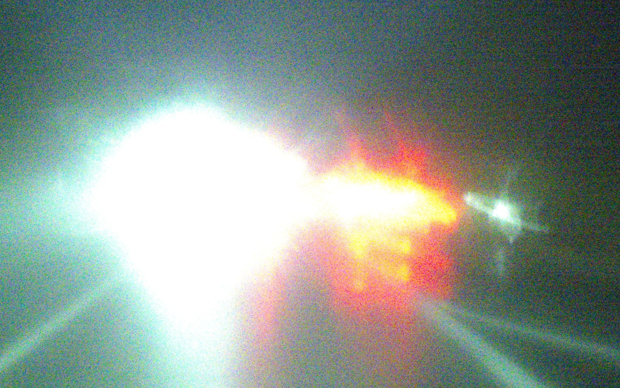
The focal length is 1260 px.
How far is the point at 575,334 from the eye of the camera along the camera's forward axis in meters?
11.5

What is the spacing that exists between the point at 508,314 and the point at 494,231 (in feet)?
66.2

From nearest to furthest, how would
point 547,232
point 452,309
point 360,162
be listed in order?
point 452,309, point 547,232, point 360,162

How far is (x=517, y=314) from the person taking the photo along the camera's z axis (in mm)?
12784

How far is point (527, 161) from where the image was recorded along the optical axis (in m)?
32.7

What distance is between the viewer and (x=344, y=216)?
1378 inches

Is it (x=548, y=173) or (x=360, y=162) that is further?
(x=360, y=162)

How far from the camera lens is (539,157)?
3262 centimetres

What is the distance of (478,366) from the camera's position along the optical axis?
9574 mm

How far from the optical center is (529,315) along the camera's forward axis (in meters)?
12.6

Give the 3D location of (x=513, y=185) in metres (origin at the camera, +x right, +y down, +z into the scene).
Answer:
(5.32, -0.21, 32.81)

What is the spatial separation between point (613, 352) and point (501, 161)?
22.4 meters

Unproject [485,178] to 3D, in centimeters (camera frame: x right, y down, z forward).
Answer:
(457, -41, 3285)

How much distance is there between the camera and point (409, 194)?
35044mm

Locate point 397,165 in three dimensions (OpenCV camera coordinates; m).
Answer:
(2.43, -0.79, 35.00)

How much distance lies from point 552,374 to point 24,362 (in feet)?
12.5

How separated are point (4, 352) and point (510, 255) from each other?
2449cm

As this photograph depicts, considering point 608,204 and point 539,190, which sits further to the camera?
point 608,204

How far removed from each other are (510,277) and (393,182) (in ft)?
14.7

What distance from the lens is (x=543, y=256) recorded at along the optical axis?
32.8m

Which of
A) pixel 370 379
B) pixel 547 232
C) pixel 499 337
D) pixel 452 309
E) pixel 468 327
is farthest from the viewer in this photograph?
pixel 547 232

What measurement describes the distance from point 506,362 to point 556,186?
23511 mm

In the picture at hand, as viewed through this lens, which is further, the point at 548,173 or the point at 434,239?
the point at 434,239
